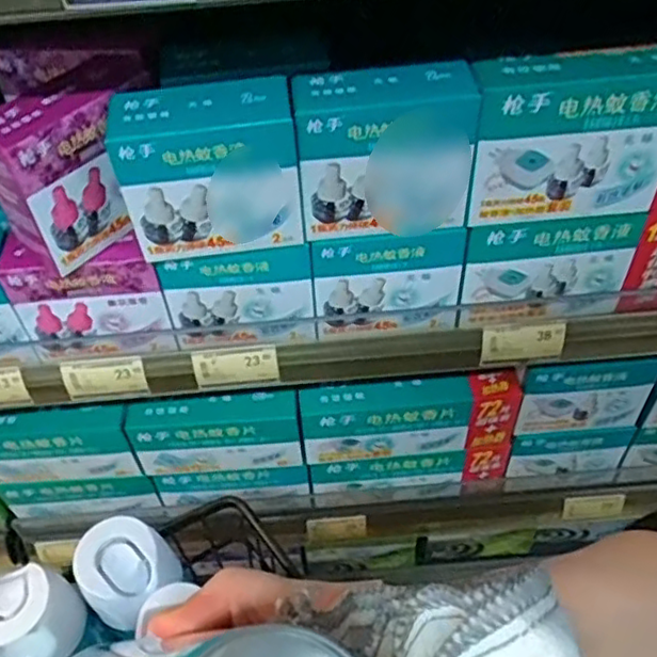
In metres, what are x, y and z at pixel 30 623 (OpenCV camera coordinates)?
(-0.192, 0.190, 0.431)

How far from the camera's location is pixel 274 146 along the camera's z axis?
1.375ft

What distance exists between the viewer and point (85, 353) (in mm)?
546

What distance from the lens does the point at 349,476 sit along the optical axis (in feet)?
2.414

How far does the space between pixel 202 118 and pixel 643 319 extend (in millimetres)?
391

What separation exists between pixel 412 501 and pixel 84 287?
0.450 m

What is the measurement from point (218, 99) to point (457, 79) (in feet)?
0.474

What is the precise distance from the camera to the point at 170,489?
28.78 inches

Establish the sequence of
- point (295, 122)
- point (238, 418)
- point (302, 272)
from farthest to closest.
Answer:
point (238, 418)
point (302, 272)
point (295, 122)

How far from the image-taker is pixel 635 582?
0.259 meters

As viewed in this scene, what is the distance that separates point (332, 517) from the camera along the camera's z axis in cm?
77.6

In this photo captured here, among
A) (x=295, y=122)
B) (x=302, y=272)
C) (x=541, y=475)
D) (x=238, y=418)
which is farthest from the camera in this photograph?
(x=541, y=475)

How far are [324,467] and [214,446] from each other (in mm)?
124

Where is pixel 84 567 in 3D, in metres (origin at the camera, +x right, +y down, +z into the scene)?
(-0.161, 0.158, 0.444)

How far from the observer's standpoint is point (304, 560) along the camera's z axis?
89.2 centimetres

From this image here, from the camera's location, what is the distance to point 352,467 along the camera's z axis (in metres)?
0.723

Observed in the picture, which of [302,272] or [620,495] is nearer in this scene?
[302,272]

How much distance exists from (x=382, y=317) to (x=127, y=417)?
26.6 centimetres

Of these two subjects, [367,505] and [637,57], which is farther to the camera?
[367,505]

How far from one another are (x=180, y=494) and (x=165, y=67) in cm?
45.1

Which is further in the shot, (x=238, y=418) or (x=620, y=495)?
(x=620, y=495)

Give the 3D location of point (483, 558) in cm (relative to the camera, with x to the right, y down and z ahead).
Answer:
(21.6, 32.0, 95.5)

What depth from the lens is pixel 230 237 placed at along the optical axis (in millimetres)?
470
